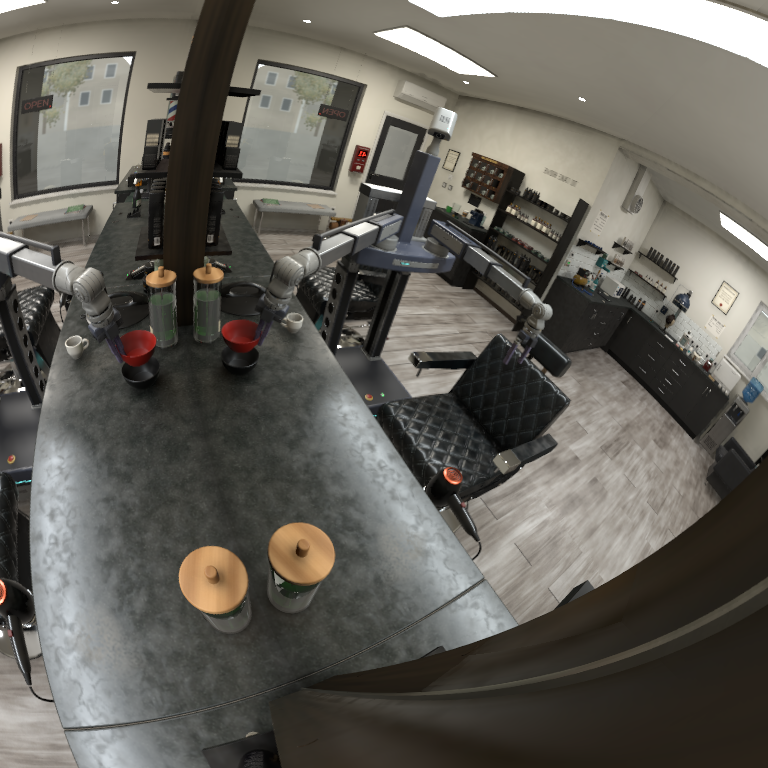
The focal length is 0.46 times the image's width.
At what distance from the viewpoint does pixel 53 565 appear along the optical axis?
1.362 feet

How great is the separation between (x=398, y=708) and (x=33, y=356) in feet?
6.613

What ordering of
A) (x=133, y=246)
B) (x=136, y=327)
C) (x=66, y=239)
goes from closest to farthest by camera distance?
(x=136, y=327), (x=133, y=246), (x=66, y=239)

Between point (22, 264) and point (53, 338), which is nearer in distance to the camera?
point (22, 264)

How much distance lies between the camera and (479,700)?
75 millimetres

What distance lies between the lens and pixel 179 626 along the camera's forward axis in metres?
0.461

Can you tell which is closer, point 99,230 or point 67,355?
point 67,355

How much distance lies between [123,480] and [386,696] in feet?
2.537

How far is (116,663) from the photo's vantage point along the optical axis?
1.149ft

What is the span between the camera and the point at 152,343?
0.821m

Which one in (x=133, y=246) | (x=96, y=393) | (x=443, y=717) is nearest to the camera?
(x=443, y=717)

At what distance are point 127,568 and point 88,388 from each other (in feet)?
1.814

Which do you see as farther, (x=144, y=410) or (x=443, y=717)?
(x=144, y=410)

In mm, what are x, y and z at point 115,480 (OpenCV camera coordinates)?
(-613, 220, 618)

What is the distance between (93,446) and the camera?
649mm

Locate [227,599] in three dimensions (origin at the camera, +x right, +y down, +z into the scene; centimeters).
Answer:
(-20.1, 27.6, 36.1)

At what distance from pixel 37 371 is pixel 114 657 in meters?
1.584

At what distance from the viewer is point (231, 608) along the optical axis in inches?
13.96

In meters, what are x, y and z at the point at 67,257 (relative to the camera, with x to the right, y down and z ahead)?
(-3.548, -1.418, 2.621)

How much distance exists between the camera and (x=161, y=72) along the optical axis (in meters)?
2.264

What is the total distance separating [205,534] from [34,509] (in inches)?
17.18

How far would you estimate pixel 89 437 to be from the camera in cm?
66.0

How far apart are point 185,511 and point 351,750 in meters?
0.718
